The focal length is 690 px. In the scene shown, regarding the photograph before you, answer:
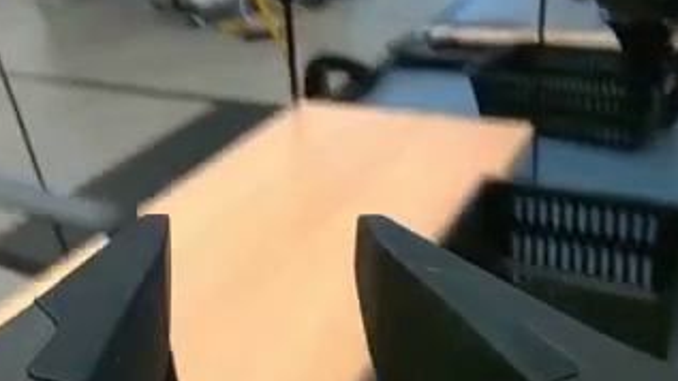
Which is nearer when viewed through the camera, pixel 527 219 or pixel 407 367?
pixel 407 367

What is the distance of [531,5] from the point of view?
365.4 centimetres

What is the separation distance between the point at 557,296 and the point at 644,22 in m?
0.22

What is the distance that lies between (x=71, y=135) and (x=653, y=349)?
2.75m

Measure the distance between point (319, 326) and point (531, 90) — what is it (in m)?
0.37

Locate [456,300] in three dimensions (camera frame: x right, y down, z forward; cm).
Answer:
(1.2, 1.2, 8.0)

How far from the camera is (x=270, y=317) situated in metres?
0.34

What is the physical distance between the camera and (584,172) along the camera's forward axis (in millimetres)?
565

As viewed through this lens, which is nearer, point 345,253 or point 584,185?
point 345,253

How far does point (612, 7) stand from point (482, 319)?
49.9 cm

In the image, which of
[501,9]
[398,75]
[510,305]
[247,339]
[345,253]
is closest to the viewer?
[510,305]

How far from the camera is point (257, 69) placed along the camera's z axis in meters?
3.32

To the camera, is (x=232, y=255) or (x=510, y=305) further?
(x=232, y=255)

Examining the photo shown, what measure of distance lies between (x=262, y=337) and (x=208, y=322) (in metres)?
0.03

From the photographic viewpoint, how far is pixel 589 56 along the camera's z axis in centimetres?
72.7

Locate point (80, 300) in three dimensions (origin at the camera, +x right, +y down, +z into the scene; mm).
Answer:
(-27, 12, 71)

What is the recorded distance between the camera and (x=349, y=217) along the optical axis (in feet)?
1.40

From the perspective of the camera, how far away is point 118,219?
0.16 meters

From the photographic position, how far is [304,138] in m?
0.54

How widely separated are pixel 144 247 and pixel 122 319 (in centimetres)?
1.9

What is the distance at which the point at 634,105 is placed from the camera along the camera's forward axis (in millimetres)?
586

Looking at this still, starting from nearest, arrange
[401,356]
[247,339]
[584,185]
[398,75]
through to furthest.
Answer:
[401,356] < [247,339] < [584,185] < [398,75]

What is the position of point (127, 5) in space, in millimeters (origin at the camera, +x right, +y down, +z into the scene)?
(-1533, -1339, 4771)
